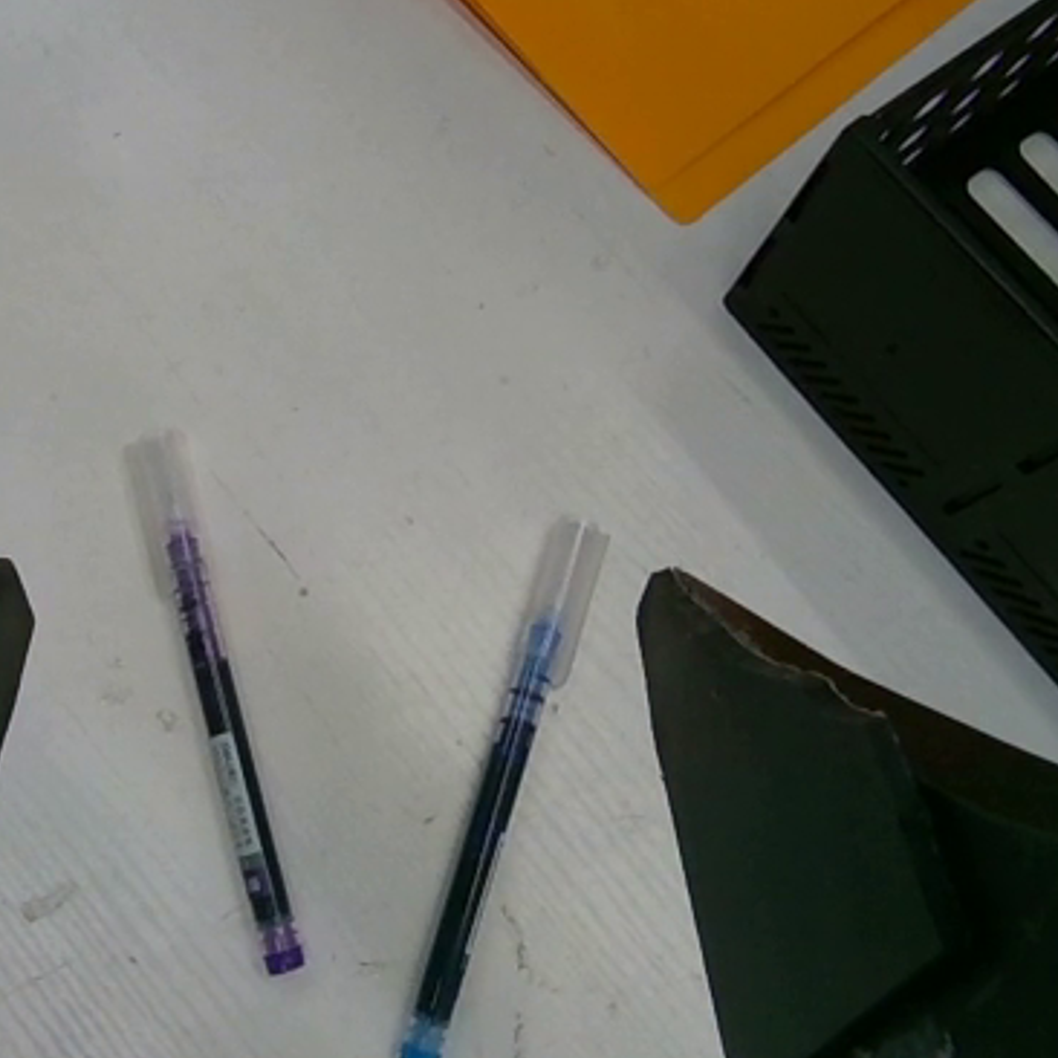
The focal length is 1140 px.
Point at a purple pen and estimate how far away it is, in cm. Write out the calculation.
Pixel: (163, 469)
Opposite edges: (154, 437), (278, 972)
Apparent span = sqrt((278 - 154)^2 + (972 - 437)^2) = 549 px
True span: about 14.2 cm
Depth = focal length * true span / apparent span = 1140 * 14.2 / 549 = 29.5 cm
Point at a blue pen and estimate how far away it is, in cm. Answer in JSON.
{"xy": [573, 547], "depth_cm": 30.9}
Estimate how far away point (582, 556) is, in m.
0.31
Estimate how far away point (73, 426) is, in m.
0.32
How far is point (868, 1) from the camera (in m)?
0.37
